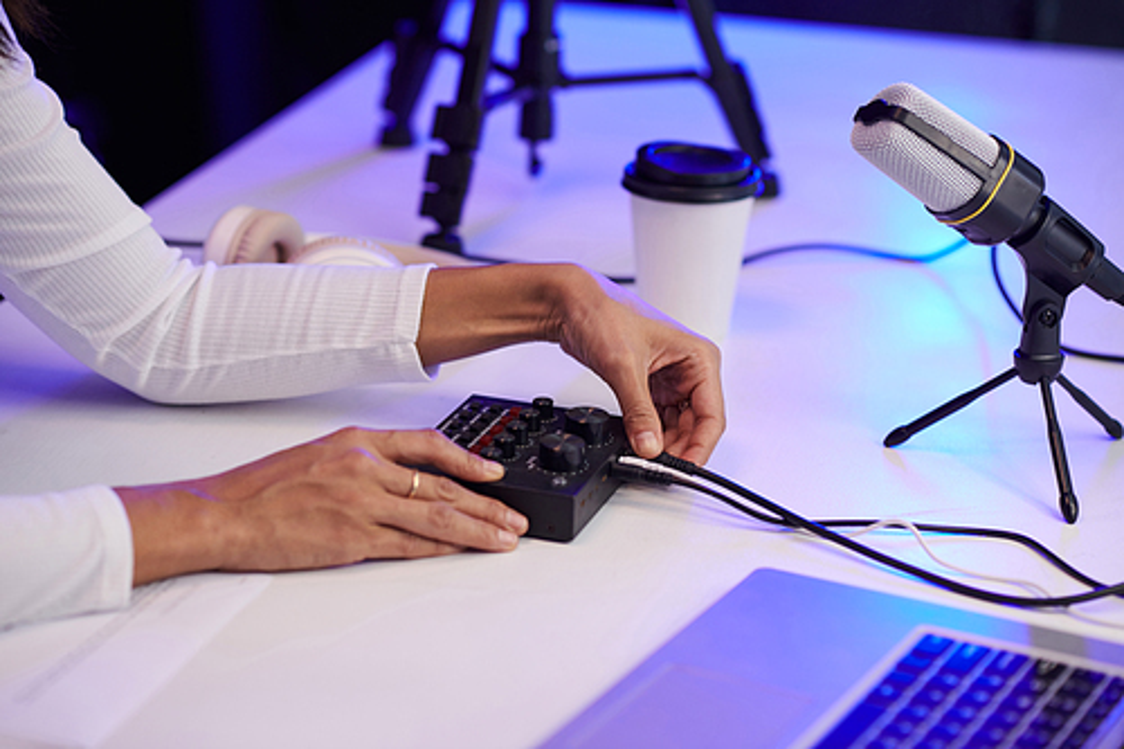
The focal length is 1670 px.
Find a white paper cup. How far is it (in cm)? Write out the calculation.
Pixel: (691, 230)
Edge pixels: (689, 145), (695, 331)
Apparent size = sqrt((695 - 689)**2 + (331 - 145)**2) = 186 px
Real size ~ 12.3 cm
Distance = focal length * real size / apparent size = 1670 * 12.3 / 186 = 110.4 cm
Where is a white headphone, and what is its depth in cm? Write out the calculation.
Pixel: (284, 244)
Edge pixels: (207, 235), (401, 264)
Apparent size = sqrt((401 - 207)**2 + (264 - 235)**2) = 196 px
Real size ~ 13.2 cm
Distance = focal length * real size / apparent size = 1670 * 13.2 / 196 = 112.5 cm
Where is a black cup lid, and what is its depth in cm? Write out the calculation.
Pixel: (693, 174)
Edge pixels: (626, 169), (760, 178)
Apparent size = sqrt((760 - 626)**2 + (178 - 169)**2) = 134 px
Real size ~ 8.8 cm
Distance = focal length * real size / apparent size = 1670 * 8.8 / 134 = 109.7 cm
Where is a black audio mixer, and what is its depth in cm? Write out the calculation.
Pixel: (542, 457)
Edge pixels: (452, 412), (610, 493)
Apparent size = sqrt((610 - 452)**2 + (493 - 412)**2) = 178 px
Real size ~ 9.6 cm
Distance = focal length * real size / apparent size = 1670 * 9.6 / 178 = 90.1 cm
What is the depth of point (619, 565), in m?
0.88
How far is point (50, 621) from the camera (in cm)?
83.1
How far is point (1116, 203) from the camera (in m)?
1.37
